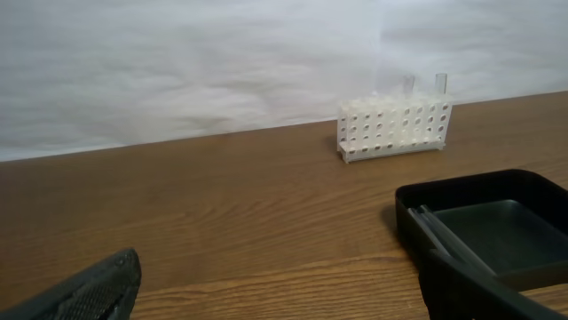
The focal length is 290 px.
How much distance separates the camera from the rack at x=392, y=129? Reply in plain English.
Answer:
The rack at x=392, y=129 sits 47 cm from the camera.
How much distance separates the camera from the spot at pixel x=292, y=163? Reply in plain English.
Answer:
The spot at pixel x=292, y=163 sits 50 cm from the camera.
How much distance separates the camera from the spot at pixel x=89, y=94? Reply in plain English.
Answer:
The spot at pixel x=89, y=94 sits 55 cm from the camera.
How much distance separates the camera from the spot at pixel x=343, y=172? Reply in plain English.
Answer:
The spot at pixel x=343, y=172 sits 46 cm from the camera.
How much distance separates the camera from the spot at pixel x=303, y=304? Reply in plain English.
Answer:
The spot at pixel x=303, y=304 sits 27 cm from the camera.
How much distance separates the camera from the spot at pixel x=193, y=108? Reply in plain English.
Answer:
The spot at pixel x=193, y=108 sits 60 cm from the camera.
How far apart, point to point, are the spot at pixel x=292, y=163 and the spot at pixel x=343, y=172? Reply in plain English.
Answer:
The spot at pixel x=292, y=163 and the spot at pixel x=343, y=172 sit about 9 cm from each other.
